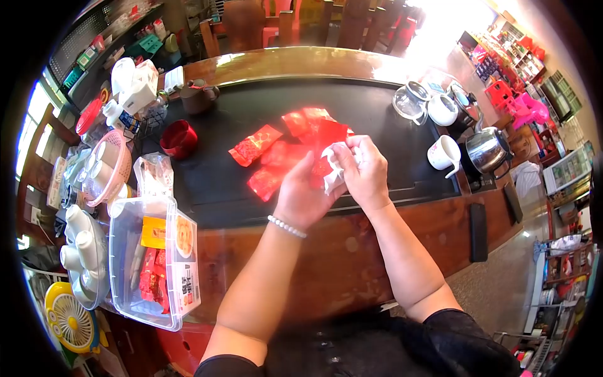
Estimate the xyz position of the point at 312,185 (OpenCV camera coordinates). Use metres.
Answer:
(0.001, -0.022, 0.300)

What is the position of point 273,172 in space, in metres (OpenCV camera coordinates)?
(-0.073, -0.052, 0.367)

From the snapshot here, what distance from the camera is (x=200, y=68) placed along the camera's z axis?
1350mm

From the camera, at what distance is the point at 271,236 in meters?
0.279

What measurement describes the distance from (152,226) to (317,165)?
0.321 m

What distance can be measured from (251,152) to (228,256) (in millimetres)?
209

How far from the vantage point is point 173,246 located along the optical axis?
0.684 feet

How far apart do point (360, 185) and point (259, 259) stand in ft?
0.616

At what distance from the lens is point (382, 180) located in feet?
0.957

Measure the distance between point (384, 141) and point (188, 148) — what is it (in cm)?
46.6

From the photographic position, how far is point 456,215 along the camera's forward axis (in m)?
0.382

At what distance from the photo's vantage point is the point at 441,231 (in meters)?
0.368

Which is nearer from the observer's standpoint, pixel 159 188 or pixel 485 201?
pixel 159 188

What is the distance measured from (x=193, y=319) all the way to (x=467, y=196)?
715 mm

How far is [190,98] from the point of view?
0.360 meters

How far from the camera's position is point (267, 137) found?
0.395m

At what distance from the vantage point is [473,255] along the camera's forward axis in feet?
1.191

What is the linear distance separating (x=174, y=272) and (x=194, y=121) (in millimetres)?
394

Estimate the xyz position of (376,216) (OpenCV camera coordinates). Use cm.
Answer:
(10.5, 2.8, 30.2)
